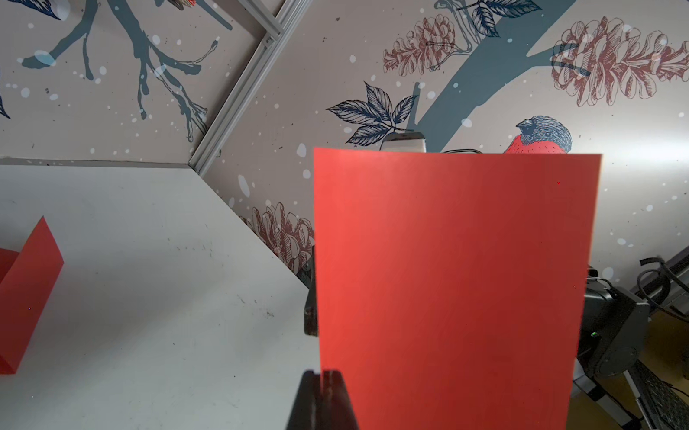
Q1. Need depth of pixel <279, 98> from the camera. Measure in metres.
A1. 0.797

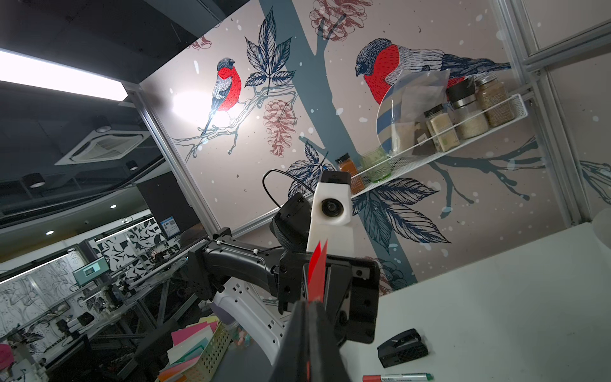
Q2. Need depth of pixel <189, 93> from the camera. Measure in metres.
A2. 0.707

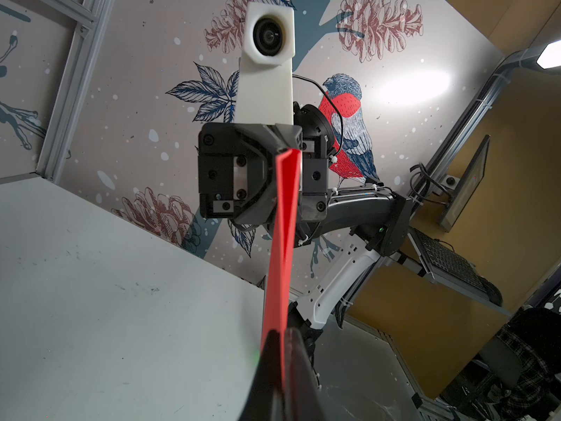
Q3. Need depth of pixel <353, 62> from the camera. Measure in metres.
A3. 0.660

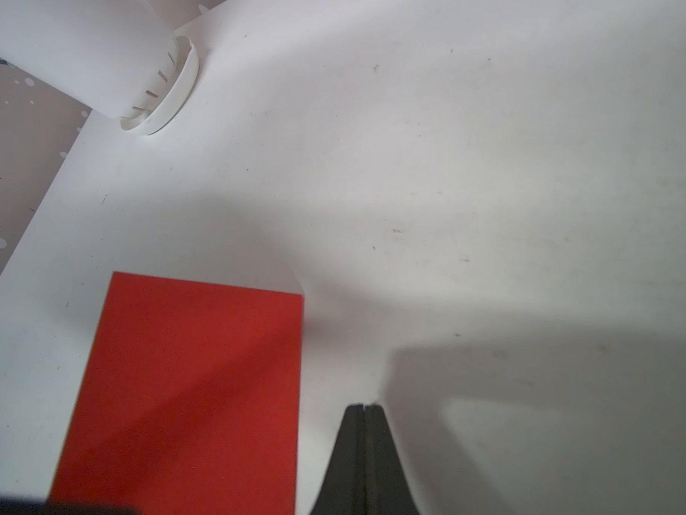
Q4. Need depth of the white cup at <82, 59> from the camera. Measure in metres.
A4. 0.256

